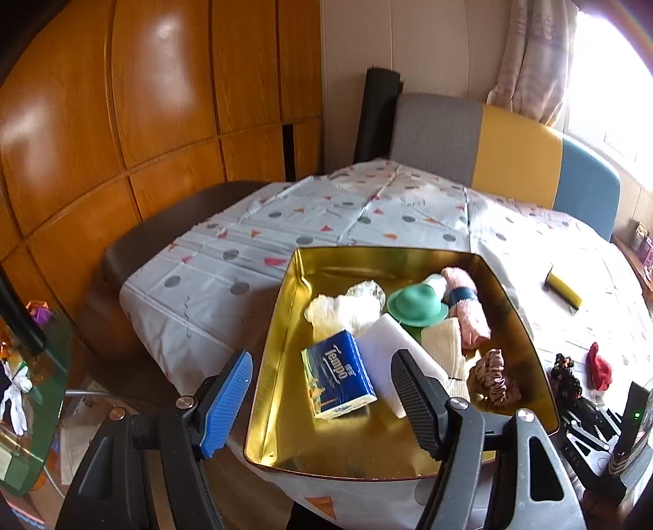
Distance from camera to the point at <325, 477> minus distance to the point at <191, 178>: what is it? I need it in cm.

-62 cm

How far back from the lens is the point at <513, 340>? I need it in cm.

23 cm

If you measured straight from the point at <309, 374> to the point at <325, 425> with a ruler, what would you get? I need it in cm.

5 cm

